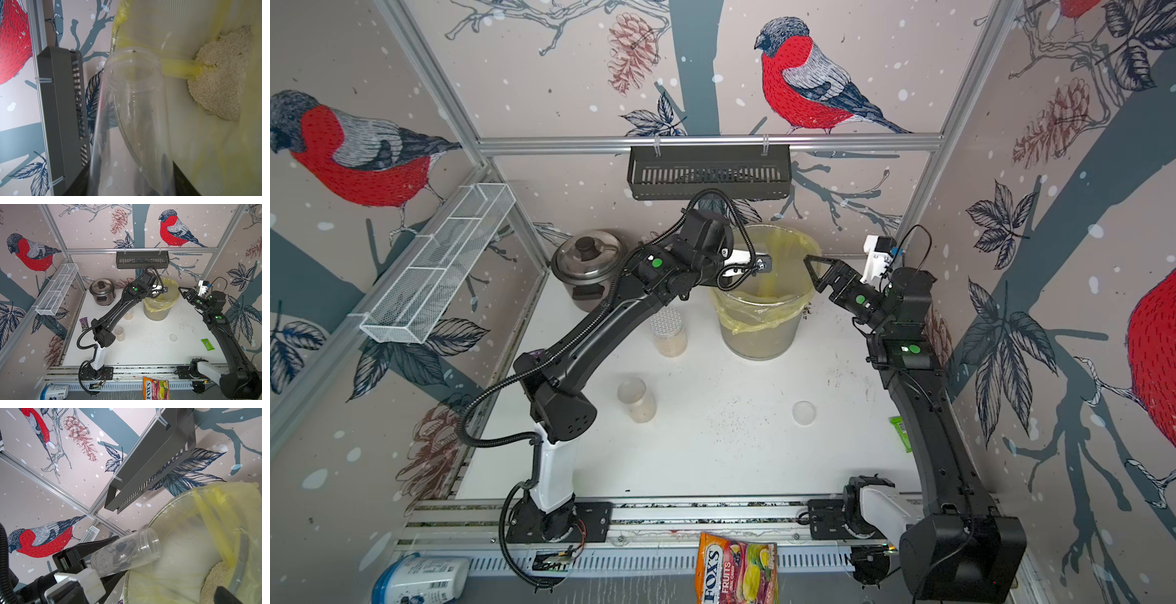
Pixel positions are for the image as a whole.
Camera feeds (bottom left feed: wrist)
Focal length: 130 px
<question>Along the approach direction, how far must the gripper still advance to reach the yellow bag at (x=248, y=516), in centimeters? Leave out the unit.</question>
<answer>8.4</answer>
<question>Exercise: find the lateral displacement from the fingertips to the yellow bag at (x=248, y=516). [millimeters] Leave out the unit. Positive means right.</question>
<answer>120</answer>
